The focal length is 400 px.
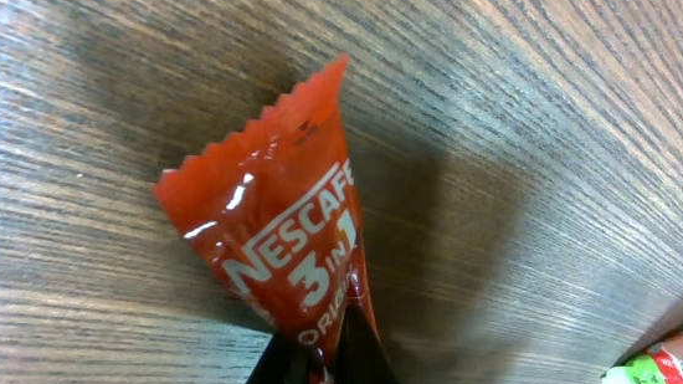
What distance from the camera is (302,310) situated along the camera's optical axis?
0.074m

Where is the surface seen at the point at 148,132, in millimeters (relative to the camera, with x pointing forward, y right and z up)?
(65, -32, 10)

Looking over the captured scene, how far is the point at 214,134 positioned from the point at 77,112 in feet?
0.068

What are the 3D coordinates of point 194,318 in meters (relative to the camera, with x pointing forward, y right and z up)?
(0.086, -0.032, -0.027)

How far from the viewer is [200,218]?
6.2cm

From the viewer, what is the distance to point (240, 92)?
68mm

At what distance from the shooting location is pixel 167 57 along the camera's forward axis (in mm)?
61

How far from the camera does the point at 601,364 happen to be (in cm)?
20.7

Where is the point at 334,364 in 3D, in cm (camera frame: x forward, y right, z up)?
(8.2, -0.1, -3.5)

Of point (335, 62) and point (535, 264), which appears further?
point (535, 264)

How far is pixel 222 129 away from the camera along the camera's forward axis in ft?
0.229

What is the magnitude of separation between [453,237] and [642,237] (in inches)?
3.94

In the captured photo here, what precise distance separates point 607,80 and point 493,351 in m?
0.099

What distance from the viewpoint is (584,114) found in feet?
0.365

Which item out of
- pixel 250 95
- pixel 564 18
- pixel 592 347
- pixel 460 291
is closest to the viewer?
pixel 250 95

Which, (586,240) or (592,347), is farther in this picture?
(592,347)

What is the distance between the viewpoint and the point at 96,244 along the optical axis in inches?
2.73

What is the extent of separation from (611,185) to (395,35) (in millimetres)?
100

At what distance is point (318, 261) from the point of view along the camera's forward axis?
73 mm

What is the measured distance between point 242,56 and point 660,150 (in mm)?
141

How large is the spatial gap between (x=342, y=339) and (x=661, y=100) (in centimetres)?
12.0

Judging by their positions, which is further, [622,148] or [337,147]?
[622,148]

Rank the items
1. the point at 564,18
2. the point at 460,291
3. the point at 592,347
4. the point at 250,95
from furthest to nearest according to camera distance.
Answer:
the point at 592,347 > the point at 460,291 > the point at 564,18 > the point at 250,95
